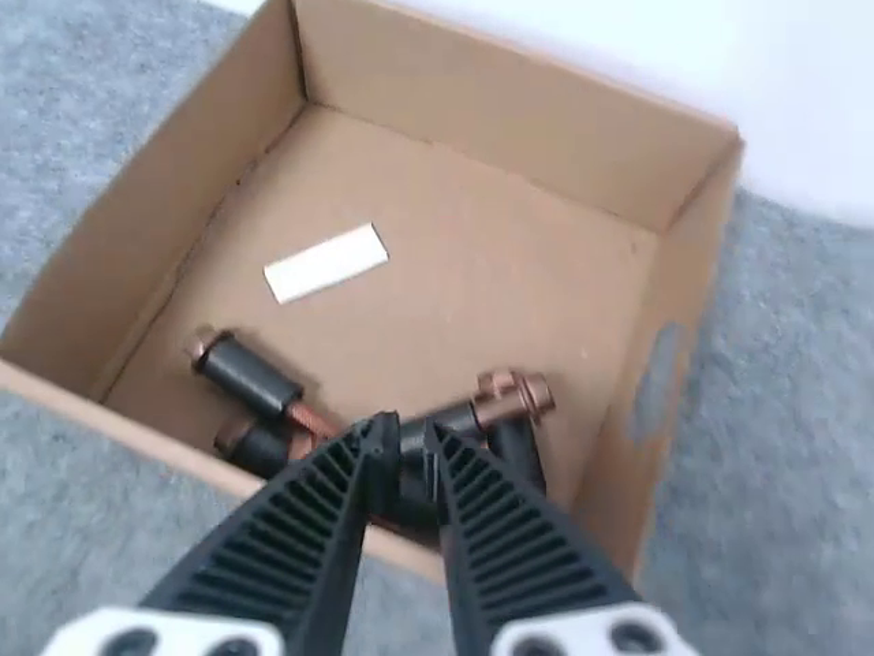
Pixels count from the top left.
[request] As seen in the photo, which lies farther from the camera: the copper bolt or the cardboard box? Answer in a sentence.
[reply] My answer is the cardboard box.
